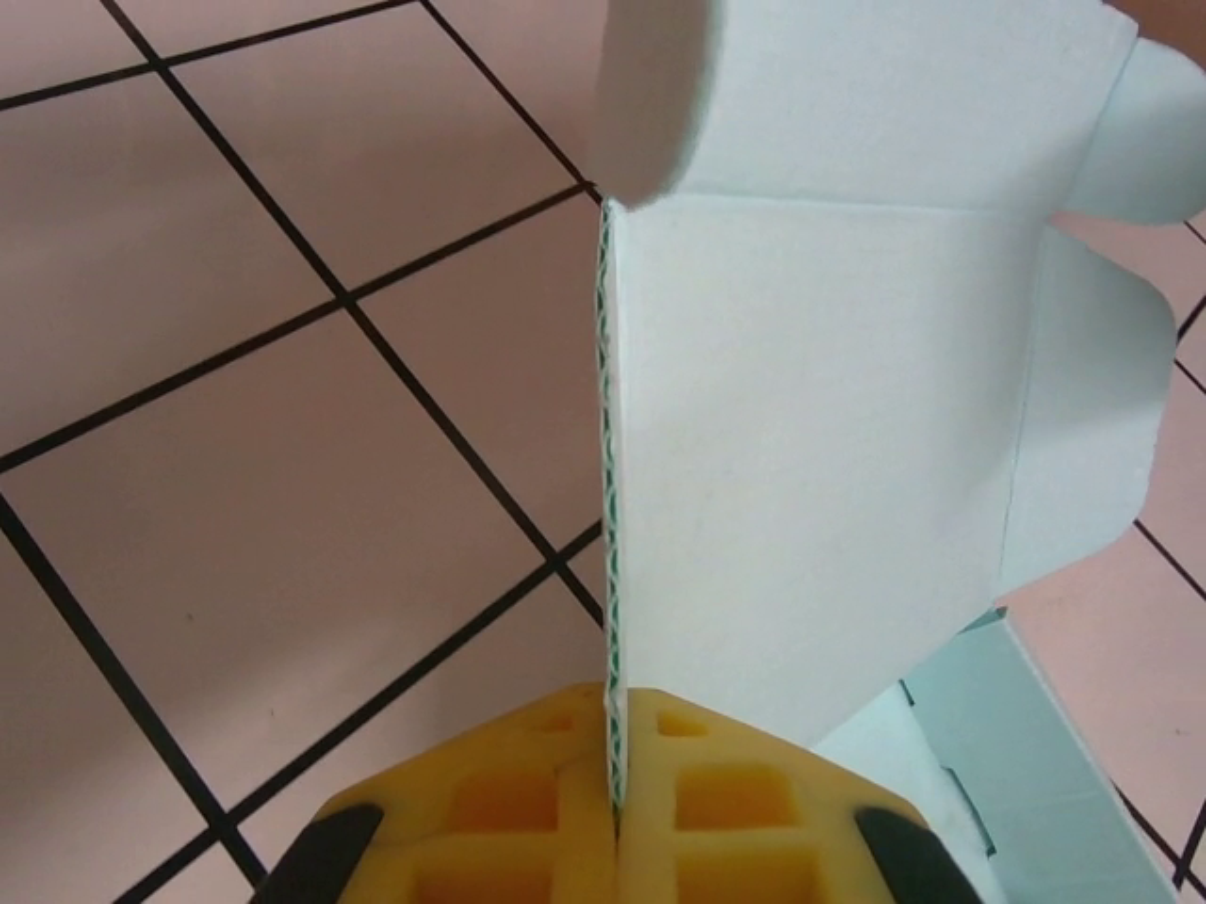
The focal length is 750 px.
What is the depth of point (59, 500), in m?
0.177
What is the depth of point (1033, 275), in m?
0.163
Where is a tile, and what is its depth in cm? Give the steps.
Location: (274, 535)
Opposite edges: (113, 643), (425, 415)
Apparent span = sqrt((425 - 113)^2 + (643 - 415)^2) = 386 px
Physical span ≈ 9.4 cm
Depth = focal length * physical span / apparent span = 750 * 9.4 / 386 = 18.3 cm
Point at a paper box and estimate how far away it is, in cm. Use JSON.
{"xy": [886, 390], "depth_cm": 13.5}
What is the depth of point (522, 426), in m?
0.224
